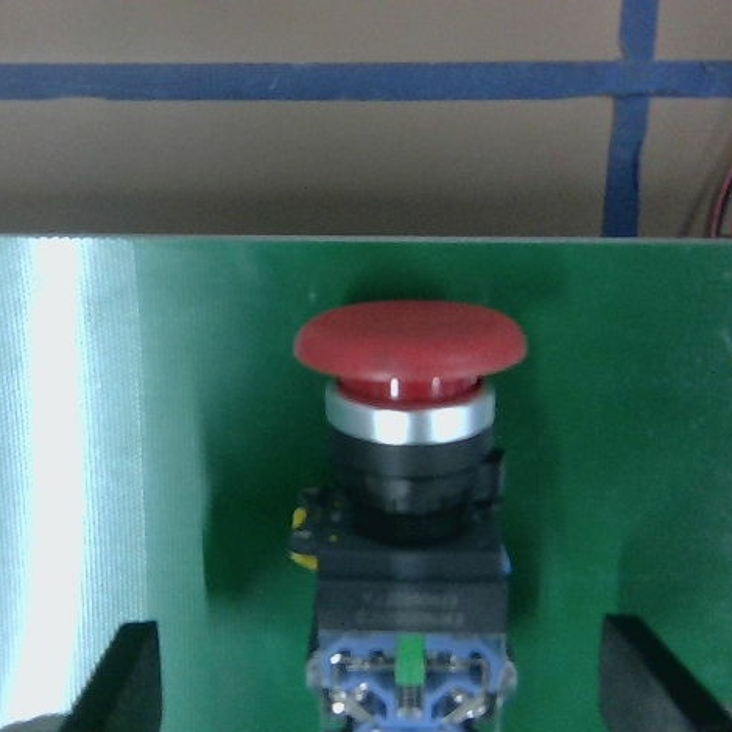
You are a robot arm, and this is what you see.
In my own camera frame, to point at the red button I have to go up.
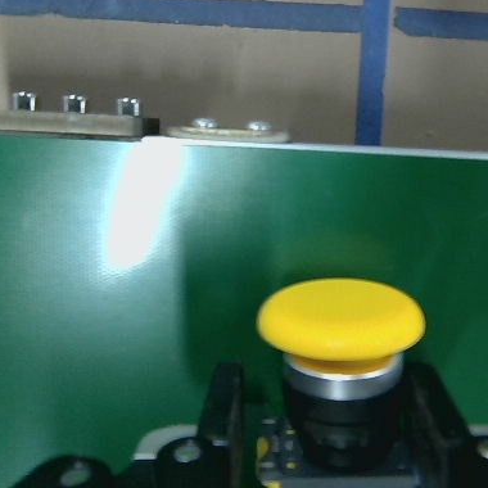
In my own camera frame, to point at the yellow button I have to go up.
